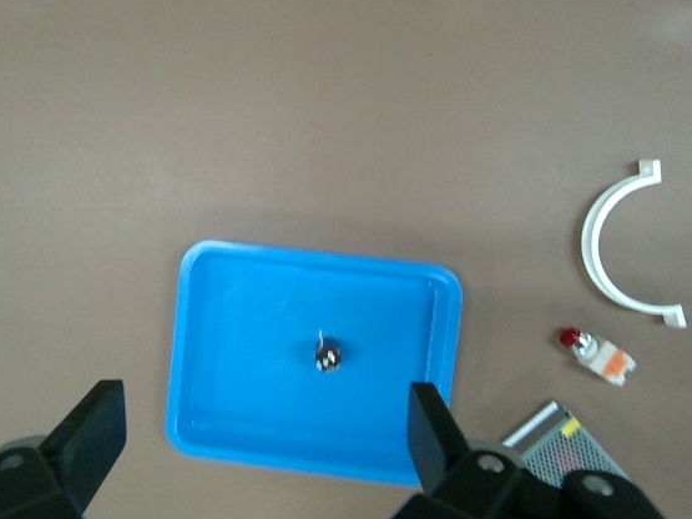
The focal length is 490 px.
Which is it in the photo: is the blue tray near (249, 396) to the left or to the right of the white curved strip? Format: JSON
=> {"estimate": "left"}
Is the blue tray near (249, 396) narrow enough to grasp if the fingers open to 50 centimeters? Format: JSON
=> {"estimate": true}
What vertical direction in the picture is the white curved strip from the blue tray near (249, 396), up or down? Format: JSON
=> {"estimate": "up"}
